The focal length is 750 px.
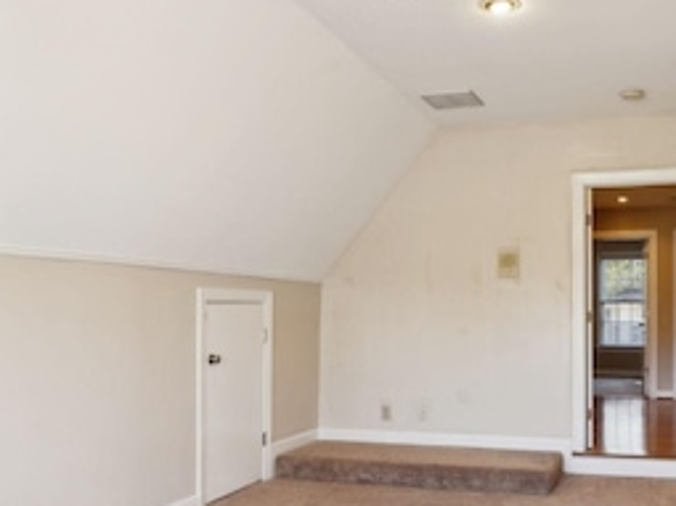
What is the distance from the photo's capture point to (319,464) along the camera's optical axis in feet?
16.8

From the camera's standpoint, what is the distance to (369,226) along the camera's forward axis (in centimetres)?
593

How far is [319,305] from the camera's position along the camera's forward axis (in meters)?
6.05

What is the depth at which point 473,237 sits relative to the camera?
18.3ft

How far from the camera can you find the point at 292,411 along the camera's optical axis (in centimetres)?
559

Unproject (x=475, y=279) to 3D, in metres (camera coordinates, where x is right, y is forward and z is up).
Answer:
(1.07, 5.55, -0.21)

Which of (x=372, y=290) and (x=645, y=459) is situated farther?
(x=372, y=290)

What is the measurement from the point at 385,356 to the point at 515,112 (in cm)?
209

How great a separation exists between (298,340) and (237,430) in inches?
40.2

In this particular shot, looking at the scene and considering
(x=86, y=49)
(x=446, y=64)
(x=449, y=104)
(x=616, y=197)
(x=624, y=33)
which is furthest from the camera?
(x=616, y=197)

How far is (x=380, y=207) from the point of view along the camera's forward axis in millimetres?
5885

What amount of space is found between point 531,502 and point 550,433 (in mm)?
929

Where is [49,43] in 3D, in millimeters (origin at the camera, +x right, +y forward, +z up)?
(-941, 2808, 693)

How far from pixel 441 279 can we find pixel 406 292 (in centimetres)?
30

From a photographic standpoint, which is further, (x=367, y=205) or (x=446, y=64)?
(x=367, y=205)

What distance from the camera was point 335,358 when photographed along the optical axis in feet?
19.6

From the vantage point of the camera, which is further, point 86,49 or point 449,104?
point 449,104

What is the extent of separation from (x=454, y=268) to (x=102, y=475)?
289 centimetres

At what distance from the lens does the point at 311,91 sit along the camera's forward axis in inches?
164

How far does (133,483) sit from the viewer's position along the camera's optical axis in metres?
4.02

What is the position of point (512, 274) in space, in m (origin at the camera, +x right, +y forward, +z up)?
(1.33, 5.42, -0.17)

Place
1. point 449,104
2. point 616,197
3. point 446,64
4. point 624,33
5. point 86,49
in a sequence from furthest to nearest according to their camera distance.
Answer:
point 616,197
point 449,104
point 446,64
point 624,33
point 86,49

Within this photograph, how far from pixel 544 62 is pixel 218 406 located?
281 cm
